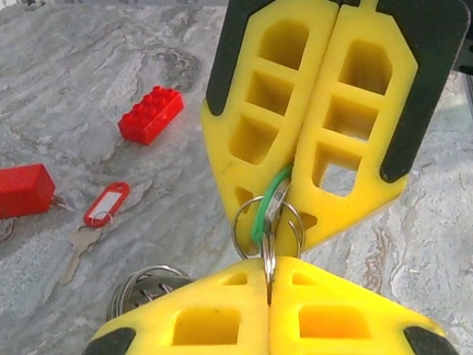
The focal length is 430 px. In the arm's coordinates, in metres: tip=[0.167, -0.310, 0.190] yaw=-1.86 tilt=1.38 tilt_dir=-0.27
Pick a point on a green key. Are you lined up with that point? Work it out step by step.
Green key: at (276, 197)
Going straight down, the gripper lands: below the picture
Error right in the picture ≈ 0.004 m
Error up in the picture ≈ 0.015 m
Picture right, in the arm's axes = (cos(yaw), sin(yaw)) = (cos(-1.86), sin(-1.86)) = (-0.285, -0.958)
Picture up, in the arm's axes = (-sin(yaw), cos(yaw)) = (0.958, -0.285)
Move = error right × picture right + error up × picture up = 0.004 × (-0.285, -0.958) + 0.015 × (0.958, -0.285) = (0.013, -0.008) m
Goal = tip + move = (0.167, -0.310) + (0.013, -0.008) = (0.180, -0.318) m
Distance to move = √(0.013² + (-0.008)²) = 0.015 m
Lined up (within 0.02 m)? 0.015 < 0.02, so yes
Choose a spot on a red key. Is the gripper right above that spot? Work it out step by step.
Red key: at (104, 202)
Going straight down, the gripper lands: below the picture
Error right in the picture ≈ -0.148 m
Error up in the picture ≈ 0.188 m
Picture right, in the arm's axes = (cos(yaw), sin(yaw)) = (cos(-1.86), sin(-1.86)) = (-0.285, -0.958)
Picture up, in the arm's axes = (-sin(yaw), cos(yaw)) = (0.958, -0.285)
Move = error right × picture right + error up × picture up = -0.148 × (-0.285, -0.958) + 0.188 × (0.958, -0.285) = (0.222, 0.088) m
Goal = tip + move = (0.167, -0.310) + (0.222, 0.088) = (0.389, -0.222) m
Distance to move = √(0.222² + 0.088²) = 0.239 m
Lined up (within 0.02 m)? 0.239 ≥ 0.02, so no
